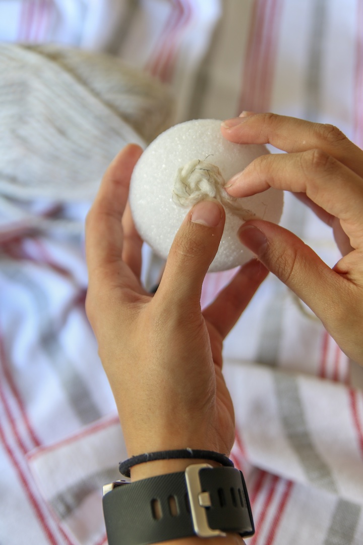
* **measured depth of pixel (162,426):** 31.6 cm.
* **the black elastic hair tie camera range:** 30.7 cm.
* **3D dist pixel (349,197) to the black elastic hair tie at (174,456):** 14.9 cm.
* **the watch buckle at (199,502) distance from viewpoint:** 29.7 cm.
* **depth to pixel (285,452):** 41.7 cm.
* **pixel (349,197) distance from lens:** 31.3 cm.
* **sensor-to-pixel (354,276) distance:** 32.7 cm.
